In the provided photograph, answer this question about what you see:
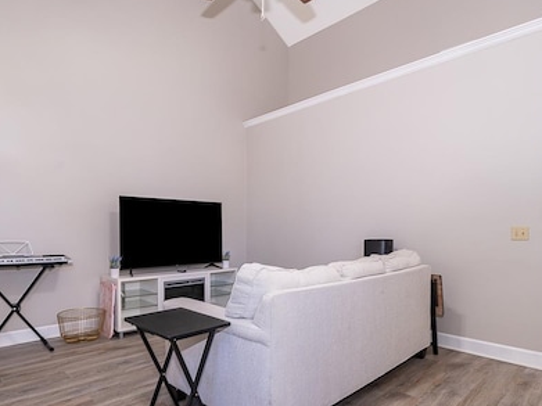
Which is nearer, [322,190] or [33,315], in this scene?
[33,315]

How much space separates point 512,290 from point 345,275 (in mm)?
1769

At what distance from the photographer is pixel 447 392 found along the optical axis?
256 centimetres

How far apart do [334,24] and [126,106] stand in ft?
10.1

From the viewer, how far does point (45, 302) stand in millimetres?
3589

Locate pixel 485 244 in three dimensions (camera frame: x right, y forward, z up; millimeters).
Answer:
(1812, 3380, -371)

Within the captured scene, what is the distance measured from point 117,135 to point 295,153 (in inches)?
84.9

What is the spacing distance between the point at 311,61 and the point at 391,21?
50.7 inches

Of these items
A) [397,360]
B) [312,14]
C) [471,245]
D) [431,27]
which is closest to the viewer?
[397,360]

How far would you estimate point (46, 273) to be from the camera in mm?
3617

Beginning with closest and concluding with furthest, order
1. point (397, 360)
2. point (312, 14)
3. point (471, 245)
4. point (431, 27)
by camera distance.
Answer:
point (397, 360), point (471, 245), point (431, 27), point (312, 14)

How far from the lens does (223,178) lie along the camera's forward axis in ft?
17.2

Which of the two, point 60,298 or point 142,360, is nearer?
point 142,360

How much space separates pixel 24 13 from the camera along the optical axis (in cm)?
365

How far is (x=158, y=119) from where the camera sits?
15.1 ft

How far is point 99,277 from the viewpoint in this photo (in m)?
3.96

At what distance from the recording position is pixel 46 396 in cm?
233

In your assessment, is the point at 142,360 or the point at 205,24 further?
the point at 205,24

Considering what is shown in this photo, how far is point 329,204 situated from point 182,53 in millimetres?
2623

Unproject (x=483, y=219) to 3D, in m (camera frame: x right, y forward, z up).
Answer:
(1.79, 3.40, -0.16)

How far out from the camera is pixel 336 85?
5493 mm

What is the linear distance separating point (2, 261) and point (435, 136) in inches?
157

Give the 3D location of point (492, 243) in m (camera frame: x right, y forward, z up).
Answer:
(1.85, 3.34, -0.35)
